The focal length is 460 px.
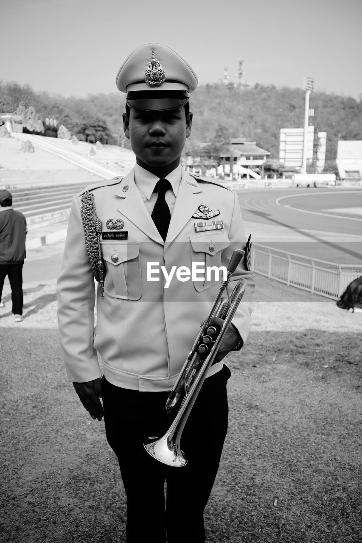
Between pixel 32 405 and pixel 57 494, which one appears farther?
pixel 32 405

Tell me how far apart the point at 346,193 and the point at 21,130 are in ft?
147

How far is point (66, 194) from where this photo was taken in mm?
30172

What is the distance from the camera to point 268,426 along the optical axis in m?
4.15

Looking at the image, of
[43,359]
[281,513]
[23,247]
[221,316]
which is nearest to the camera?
[221,316]

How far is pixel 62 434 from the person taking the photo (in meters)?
4.09

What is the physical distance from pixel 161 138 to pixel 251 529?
2.44 meters

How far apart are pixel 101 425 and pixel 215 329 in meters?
2.80

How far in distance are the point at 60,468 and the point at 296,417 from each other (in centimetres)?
220

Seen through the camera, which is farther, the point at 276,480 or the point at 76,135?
the point at 76,135

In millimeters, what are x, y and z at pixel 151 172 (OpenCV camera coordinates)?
(-137, -464, 2133)

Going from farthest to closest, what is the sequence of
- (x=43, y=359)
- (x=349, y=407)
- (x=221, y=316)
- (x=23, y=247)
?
(x=23, y=247), (x=43, y=359), (x=349, y=407), (x=221, y=316)

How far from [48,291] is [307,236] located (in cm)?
1763

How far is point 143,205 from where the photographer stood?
81.4 inches

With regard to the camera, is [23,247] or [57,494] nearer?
[57,494]

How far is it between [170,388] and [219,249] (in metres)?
0.67

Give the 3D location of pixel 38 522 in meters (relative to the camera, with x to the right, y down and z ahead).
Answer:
(-0.91, 1.61, 2.92)

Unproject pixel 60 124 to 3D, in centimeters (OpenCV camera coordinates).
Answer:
(-1885, -2293, 7125)

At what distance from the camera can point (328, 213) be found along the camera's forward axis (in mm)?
37812

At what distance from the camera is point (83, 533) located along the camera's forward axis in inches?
112

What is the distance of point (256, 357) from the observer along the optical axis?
591 cm

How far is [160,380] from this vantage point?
200 centimetres

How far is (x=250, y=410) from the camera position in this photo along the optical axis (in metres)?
4.48
